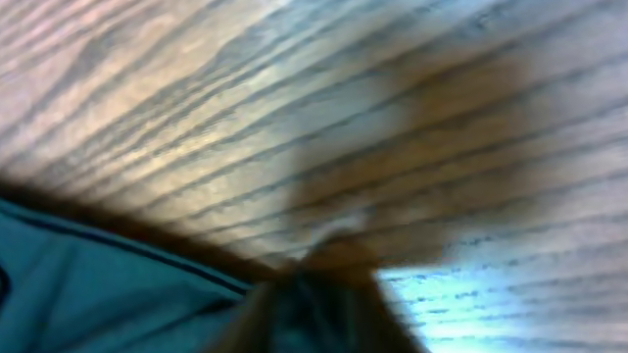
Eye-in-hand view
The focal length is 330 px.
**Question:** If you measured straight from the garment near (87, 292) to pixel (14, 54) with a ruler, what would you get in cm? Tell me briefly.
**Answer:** Straight line: 9.9 cm.

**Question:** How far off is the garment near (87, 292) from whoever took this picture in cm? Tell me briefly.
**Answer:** Somewhere near 14.1 cm.

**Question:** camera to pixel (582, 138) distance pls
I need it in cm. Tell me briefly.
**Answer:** Close to 7.8 cm.

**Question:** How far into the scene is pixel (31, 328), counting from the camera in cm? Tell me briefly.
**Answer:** Maybe 15.4 cm.

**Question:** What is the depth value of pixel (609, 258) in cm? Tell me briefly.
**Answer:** I'd say 8.4 cm.

